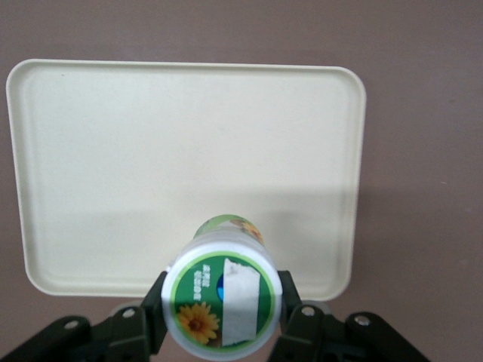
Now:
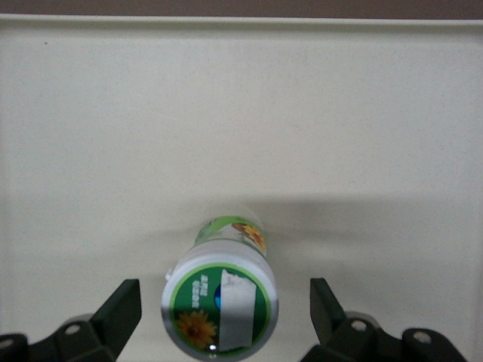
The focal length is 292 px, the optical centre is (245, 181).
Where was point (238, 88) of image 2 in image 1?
[185, 104]
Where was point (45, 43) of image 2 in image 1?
[61, 74]
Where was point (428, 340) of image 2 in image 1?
on the gripper
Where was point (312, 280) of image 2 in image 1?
on the gripper
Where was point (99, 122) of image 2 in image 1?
[97, 125]
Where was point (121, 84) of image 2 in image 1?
[111, 101]
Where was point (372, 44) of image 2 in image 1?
[270, 77]
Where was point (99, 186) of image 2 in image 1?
[98, 166]
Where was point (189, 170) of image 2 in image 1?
[155, 156]
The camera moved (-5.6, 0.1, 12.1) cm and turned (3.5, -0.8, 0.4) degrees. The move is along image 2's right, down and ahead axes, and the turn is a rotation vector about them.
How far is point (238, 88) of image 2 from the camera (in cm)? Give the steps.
Same point in image 1: (185, 104)
Lens distortion: small
Without the rotation = (185, 104) rotated by (-3.5, 0.8, -0.4) degrees = (190, 123)
Parallax in x = 190 - 238 = -48 px
Pixels from centre = 190 - 245 = -55 px
Depth = (focal length × move right - pixels from centre × move ahead) / parallax = (292 × (-5.6) - (-55) × 12.1) / (-48) = (-1635.2 - (-665.5)) / (-48) = -969.7 / (-48) = 20.2 cm
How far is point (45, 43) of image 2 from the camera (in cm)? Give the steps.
Same point in image 1: (61, 74)
Lens distortion: small
Without the rotation = (61, 74) rotated by (-3.5, 0.8, -0.4) degrees = (70, 96)
Parallax in y = 96 - 43 = 53 px
Pixels from centre = 96 - 181 = -85 px
Depth = (focal length × move down - pixels from centre × move ahead) / parallax = (292 × 0.1 - (-85) × 12.1) / 53 = (29.2 - (-1028.5)) / 53 = 1057.7 / 53 = 20.0 cm
